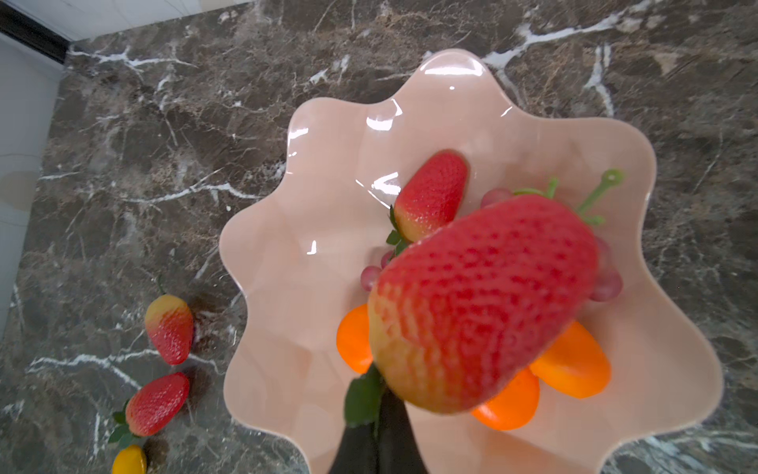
farther of the glossy pink scalloped fruit bowl and the outer strawberry seen at (169, 323): the outer strawberry
the outer strawberry seen at (169, 323) measured length: 5.8 centimeters
